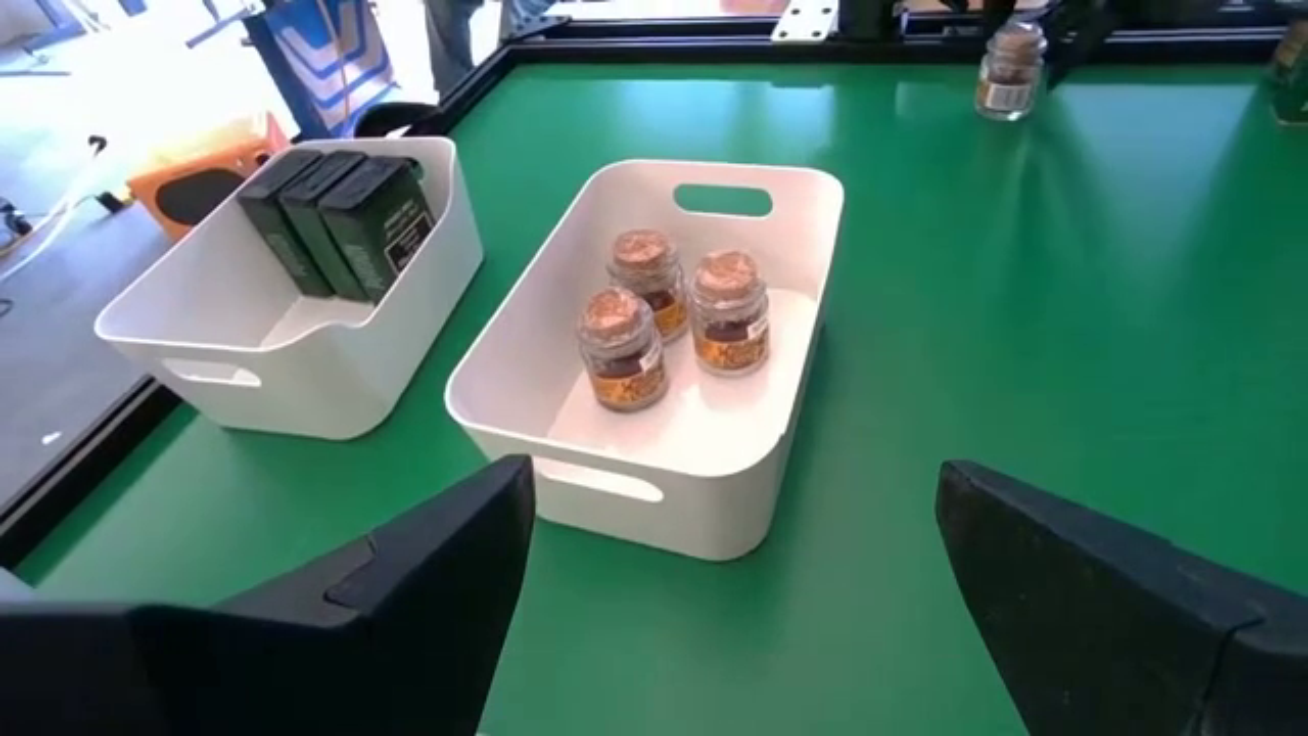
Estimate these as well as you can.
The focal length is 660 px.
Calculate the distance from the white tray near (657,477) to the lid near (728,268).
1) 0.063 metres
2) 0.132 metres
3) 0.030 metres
2)
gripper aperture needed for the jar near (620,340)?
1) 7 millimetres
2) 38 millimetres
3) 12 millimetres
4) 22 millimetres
2)
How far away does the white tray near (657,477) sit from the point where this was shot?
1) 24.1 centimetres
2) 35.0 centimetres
1)
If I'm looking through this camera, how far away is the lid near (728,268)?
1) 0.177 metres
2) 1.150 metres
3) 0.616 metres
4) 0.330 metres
4)
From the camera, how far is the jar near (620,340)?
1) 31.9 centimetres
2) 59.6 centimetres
1)
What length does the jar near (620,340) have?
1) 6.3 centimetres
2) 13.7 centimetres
1)
